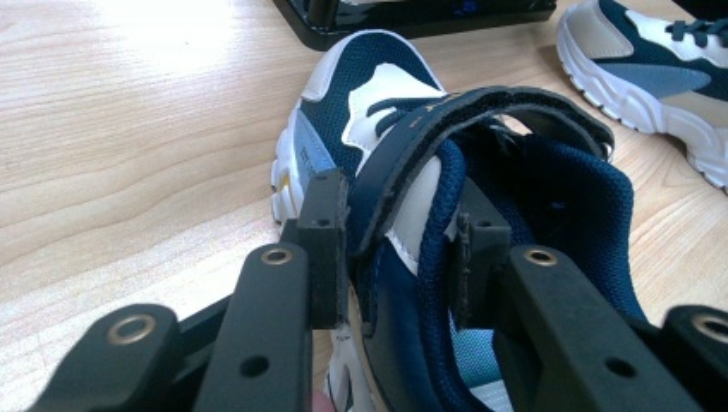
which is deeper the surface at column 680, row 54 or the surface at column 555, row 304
The surface at column 680, row 54.
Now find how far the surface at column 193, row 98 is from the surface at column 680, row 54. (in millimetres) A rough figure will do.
326 millimetres.
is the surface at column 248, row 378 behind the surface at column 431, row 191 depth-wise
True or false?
False.
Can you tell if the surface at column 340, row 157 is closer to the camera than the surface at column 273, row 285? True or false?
False.
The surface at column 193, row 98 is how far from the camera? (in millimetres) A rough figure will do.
190 millimetres.
